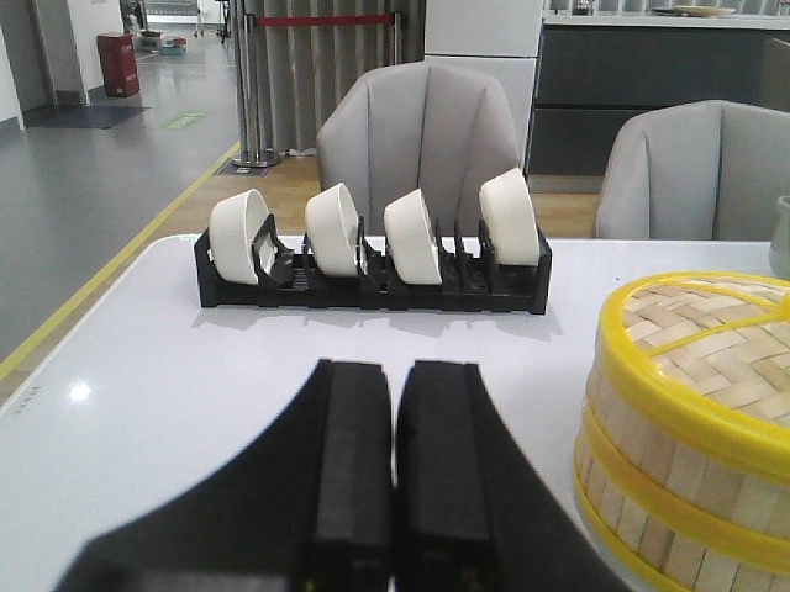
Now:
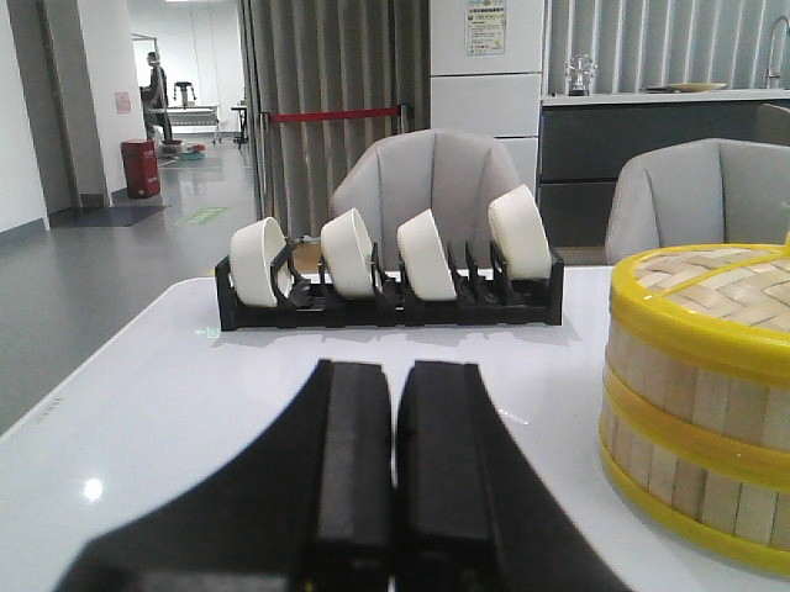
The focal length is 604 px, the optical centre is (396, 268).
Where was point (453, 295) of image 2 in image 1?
[438, 280]
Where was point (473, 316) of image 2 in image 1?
[457, 302]
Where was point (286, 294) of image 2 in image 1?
[268, 269]
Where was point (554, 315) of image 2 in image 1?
[539, 304]
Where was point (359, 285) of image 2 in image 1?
[343, 266]
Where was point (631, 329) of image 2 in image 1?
[614, 386]
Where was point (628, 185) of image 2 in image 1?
[626, 146]
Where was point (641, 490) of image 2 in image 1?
[609, 531]
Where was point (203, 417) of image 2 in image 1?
[182, 416]
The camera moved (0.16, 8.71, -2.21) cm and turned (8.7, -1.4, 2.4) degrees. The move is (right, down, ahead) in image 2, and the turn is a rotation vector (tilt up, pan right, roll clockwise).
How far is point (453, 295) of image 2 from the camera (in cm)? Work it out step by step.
In image 1: (438, 280)
Lens distortion: small
Without the rotation = (438, 280) rotated by (-8.7, 1.4, -2.4) degrees = (456, 371)
Disparity in y = 371 - 295 = 76 px
Pixels from centre = 371 - 268 = 103 px
Depth = (focal length * move down - pixels from centre * move ahead) / disparity = (604 * 8.71 - 103 * (-2.21)) / 76 = (5260.84 - (-227.63)) / 76 = 5488.47 / 76 = 72.2 cm
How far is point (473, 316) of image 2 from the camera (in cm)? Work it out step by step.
In image 1: (457, 302)
Lens distortion: small
Without the rotation = (457, 302) rotated by (-8.7, 1.4, -2.4) degrees = (477, 393)
Disparity in y = 393 - 316 = 77 px
Pixels from centre = 393 - 268 = 125 px
Depth = (focal length * move down - pixels from centre * move ahead) / disparity = (604 * 8.71 - 125 * (-2.21)) / 77 = (5260.84 - (-276.25)) / 77 = 5537.09 / 77 = 71.9 cm
